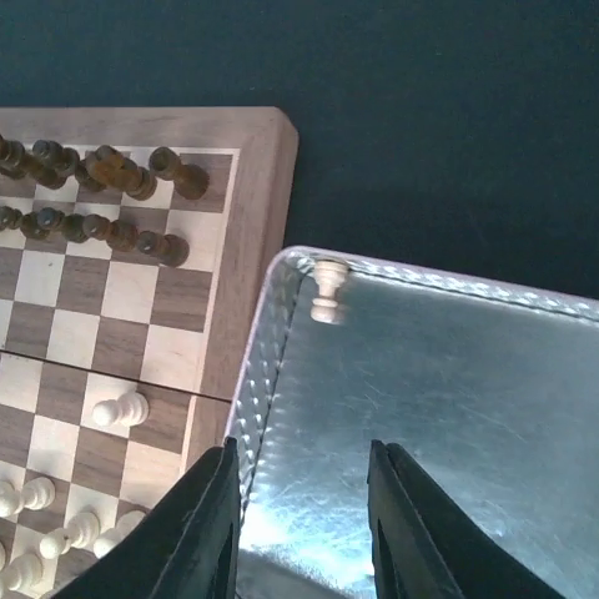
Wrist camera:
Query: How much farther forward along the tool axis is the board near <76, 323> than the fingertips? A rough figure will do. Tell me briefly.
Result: Around 15 centimetres to go.
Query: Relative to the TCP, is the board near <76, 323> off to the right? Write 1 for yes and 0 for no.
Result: 0
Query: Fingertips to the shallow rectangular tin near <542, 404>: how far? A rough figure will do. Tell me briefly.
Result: Looks like 15 centimetres.
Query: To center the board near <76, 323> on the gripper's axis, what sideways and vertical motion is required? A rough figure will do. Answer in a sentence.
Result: Move 12 centimetres to the left and 5 centimetres down.
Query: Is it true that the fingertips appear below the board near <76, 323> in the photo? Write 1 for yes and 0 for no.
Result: 1.
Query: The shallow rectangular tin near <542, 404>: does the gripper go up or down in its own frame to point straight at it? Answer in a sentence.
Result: Move the gripper down.
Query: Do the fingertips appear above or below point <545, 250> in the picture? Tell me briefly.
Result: In the picture, the fingertips are below point <545, 250>.
